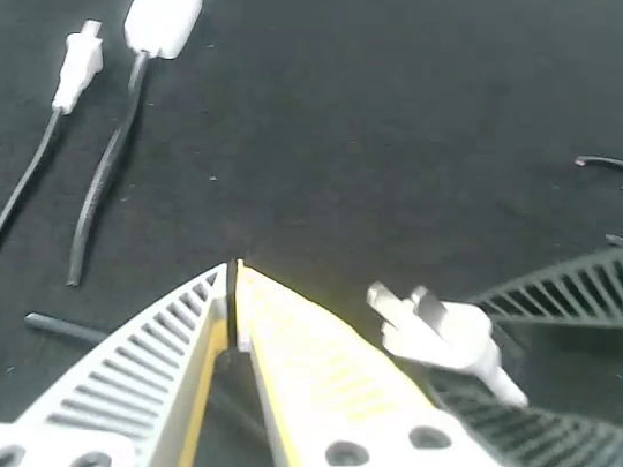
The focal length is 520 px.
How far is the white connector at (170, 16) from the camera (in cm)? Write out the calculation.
Real span ≈ 3.5 cm
Opposite edges: (132, 4), (193, 24)
Span in pixels = sqrt((193 - 132)^2 + (24 - 4)^2) = 64 px
Depth = focal length * real span / span in pixels = 520 * 3.5 / 64 = 28.4 cm
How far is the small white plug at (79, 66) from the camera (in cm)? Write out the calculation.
Real span ≈ 1.7 cm
Opposite edges: (63, 63), (97, 71)
Span in pixels = sqrt((97 - 63)^2 + (71 - 63)^2) = 35 px
Depth = focal length * real span / span in pixels = 520 * 1.7 / 35 = 25.3 cm
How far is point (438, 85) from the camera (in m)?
0.325
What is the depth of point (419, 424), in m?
0.074
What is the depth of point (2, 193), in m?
0.238
